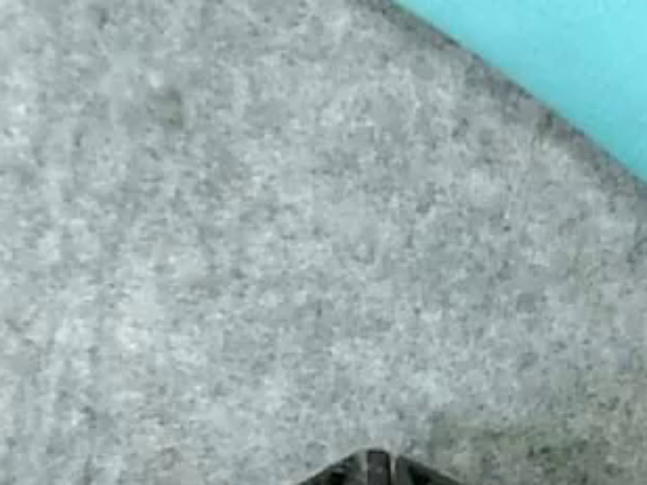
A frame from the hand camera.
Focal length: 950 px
[INFO] the spot at 591,148 depth value (meters): 0.16
[INFO] lens-to-spot at 561,246 distance (meters): 0.16
[INFO] the spot at 421,255 depth value (meters): 0.16
[INFO] distance between the spot at 26,288 and the spot at 408,303 (meters): 0.07
[INFO] estimated depth of the spot at 26,288 (meters): 0.18
[INFO] spatial distance the spot at 358,416 to the spot at 561,246 (meters): 0.04
[INFO] the spot at 421,255 → the spot at 591,148 length (meters): 0.03
[INFO] the spot at 408,303 distance from viewpoint (meters): 0.16
